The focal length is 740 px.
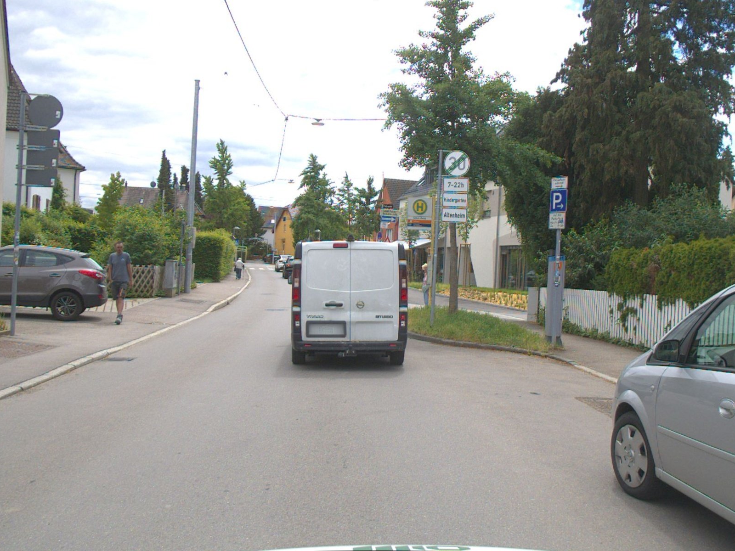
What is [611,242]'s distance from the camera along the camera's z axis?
61.5 ft

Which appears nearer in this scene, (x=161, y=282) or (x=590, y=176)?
(x=590, y=176)

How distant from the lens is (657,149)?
62.8 ft

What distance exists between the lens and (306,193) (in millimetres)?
79681

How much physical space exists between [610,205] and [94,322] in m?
14.5

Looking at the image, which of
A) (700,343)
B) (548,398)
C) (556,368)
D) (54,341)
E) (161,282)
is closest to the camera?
(700,343)

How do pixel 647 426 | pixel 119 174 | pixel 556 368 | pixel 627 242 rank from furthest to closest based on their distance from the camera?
pixel 119 174
pixel 627 242
pixel 556 368
pixel 647 426

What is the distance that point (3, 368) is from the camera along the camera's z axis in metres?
10.4

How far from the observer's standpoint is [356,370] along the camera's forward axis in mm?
11307

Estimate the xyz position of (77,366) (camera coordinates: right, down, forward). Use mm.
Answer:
(-4308, 1286, 11082)

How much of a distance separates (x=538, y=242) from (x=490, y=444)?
655 inches

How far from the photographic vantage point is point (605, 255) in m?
18.6

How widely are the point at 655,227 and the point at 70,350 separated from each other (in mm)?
12768

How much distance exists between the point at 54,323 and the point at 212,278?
26.3 metres

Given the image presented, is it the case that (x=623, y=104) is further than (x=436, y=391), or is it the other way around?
(x=623, y=104)

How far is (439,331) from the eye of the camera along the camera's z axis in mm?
16314

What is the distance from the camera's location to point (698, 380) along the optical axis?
4.46 m

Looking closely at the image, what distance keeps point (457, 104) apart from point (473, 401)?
10.1 metres

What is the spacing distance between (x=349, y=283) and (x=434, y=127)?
318 inches

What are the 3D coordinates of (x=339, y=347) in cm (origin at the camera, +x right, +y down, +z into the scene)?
(-42, 103, 1105)

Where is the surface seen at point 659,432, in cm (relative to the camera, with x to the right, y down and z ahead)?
(194, 100, 492)

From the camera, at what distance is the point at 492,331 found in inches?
621

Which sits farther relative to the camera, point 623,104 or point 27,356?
point 623,104
